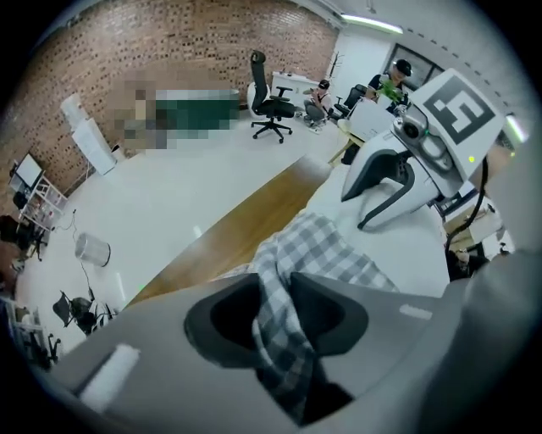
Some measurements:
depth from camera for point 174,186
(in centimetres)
111.4 centimetres
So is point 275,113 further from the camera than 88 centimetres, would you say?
yes
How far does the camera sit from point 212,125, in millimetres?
1671 millimetres
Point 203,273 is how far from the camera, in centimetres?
22.4 centimetres
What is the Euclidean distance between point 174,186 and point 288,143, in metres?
1.607 metres
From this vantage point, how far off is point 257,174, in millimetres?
1349 millimetres
